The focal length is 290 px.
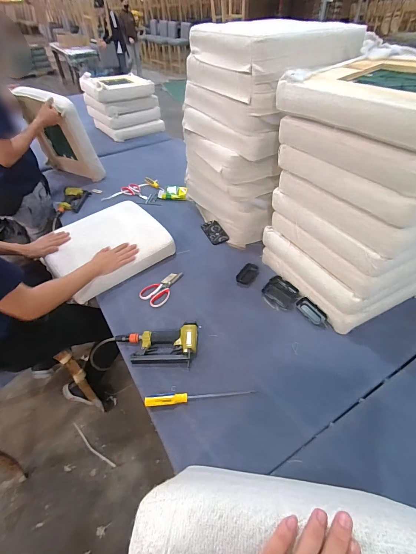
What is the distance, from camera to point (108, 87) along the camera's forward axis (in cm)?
220.8

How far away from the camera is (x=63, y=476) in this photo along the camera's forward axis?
1.41 metres

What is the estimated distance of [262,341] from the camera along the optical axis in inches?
36.73

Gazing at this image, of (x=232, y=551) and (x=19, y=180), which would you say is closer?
(x=232, y=551)

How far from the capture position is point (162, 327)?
39.93 inches

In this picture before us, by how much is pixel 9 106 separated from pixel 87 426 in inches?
66.69

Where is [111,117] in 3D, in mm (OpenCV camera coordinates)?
(-769, -1278, 2299)

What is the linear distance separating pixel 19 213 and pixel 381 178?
1770 mm

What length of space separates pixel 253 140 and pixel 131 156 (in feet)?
4.77

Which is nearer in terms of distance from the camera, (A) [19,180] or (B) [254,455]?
(B) [254,455]

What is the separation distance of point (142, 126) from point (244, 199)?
1.78m

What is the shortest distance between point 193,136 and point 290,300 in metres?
0.81

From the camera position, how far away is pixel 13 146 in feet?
4.52

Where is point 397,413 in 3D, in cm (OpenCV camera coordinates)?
(51.1, 36.8, 77.5)

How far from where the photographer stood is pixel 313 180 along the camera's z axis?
2.770 ft

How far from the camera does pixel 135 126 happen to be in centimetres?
246.2

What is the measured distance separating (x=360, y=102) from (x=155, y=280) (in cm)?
86.0

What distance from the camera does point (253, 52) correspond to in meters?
0.84

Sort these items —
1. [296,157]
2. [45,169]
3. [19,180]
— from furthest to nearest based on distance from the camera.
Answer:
1. [45,169]
2. [19,180]
3. [296,157]

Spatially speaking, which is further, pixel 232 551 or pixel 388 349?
pixel 388 349

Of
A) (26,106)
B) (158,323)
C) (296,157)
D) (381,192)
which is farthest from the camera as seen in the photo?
(26,106)

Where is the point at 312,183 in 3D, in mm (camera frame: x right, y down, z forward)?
(310, -277, 856)

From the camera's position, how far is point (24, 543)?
4.162 ft
